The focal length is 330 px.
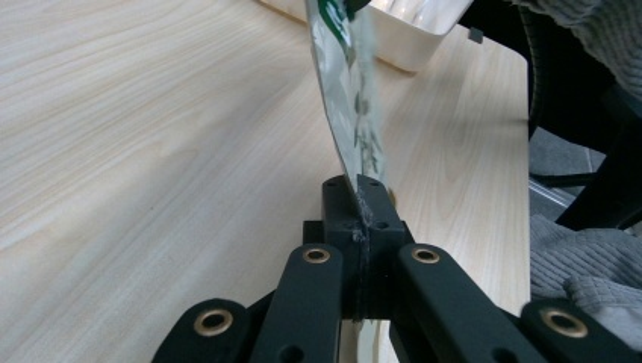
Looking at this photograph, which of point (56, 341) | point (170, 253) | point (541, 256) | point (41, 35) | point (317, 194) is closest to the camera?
point (56, 341)

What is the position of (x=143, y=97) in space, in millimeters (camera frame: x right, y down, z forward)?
(-126, -60, 232)

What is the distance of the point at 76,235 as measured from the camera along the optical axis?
0.535 feet

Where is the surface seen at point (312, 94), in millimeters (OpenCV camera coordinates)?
(-8, -76, 288)

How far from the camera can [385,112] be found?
301mm

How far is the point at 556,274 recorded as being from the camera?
0.976ft

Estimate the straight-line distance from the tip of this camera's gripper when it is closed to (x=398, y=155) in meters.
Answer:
0.17

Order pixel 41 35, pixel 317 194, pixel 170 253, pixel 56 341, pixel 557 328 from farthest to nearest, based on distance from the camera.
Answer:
1. pixel 41 35
2. pixel 317 194
3. pixel 170 253
4. pixel 56 341
5. pixel 557 328

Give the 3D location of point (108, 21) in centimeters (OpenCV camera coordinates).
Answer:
(-18.1, -13.6, 27.6)

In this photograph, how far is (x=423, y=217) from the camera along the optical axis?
23.3 centimetres

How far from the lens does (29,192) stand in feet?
0.56

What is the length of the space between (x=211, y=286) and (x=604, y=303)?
29.8 centimetres

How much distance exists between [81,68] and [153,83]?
1.93 inches

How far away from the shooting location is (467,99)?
1.182 ft

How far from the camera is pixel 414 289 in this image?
0.06 m

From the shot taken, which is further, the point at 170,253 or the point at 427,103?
the point at 427,103

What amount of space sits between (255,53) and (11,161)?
19.8 cm

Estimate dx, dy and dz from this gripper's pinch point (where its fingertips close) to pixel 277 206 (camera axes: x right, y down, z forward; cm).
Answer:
(-3.7, 0.8, 9.3)

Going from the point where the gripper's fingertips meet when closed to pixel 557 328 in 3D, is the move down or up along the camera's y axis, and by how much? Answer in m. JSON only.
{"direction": "down", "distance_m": 0.017}

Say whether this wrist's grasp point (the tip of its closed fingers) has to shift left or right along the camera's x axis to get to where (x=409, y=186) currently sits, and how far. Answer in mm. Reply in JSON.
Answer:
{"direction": "right", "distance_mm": 57}

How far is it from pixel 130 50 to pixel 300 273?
0.895 feet

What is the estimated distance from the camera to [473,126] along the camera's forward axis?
32.8cm

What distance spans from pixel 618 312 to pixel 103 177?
0.37 metres

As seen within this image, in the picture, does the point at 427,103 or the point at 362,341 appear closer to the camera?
the point at 362,341

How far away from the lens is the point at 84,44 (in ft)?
0.82

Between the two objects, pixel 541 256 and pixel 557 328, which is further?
pixel 541 256

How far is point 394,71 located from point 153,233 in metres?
0.28
